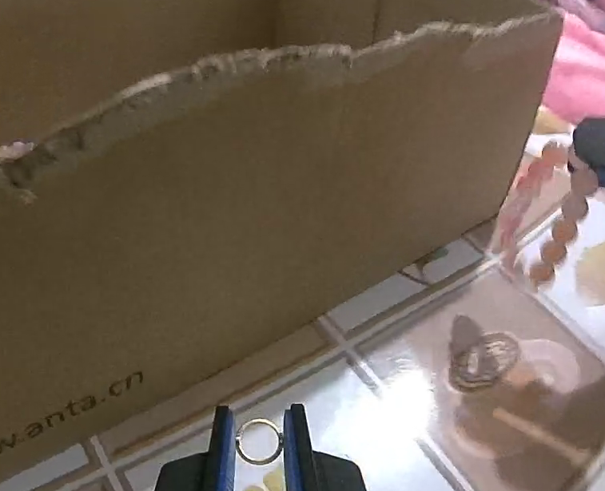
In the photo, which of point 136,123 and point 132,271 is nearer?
point 136,123

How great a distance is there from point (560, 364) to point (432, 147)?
10.7 cm

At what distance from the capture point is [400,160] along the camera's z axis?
16.0 cm

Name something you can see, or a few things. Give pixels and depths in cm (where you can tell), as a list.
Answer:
- patterned tabletop (457,432): 16.1 cm
- small metal ring (258,442)
- brown cardboard box (113,209): 9.9 cm
- pink bead bracelet (557,239)

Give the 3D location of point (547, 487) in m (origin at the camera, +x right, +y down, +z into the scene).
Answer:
(0.091, 0.083, 0.146)

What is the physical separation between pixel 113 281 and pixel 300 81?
0.065m

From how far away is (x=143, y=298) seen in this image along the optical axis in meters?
0.122

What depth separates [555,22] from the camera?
17.6 cm

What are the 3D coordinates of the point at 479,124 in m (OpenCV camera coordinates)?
(0.069, -0.048, 0.180)

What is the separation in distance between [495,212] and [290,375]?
0.148 meters

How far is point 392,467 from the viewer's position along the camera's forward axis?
0.490 ft

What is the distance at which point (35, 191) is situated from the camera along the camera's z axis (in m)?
0.083

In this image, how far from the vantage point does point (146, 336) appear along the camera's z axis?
13.2 centimetres

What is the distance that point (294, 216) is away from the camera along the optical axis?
0.141 meters

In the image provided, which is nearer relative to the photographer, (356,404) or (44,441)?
(44,441)

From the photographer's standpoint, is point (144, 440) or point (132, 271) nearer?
point (132, 271)

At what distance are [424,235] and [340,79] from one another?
10.6cm

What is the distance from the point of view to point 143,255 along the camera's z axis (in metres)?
0.113
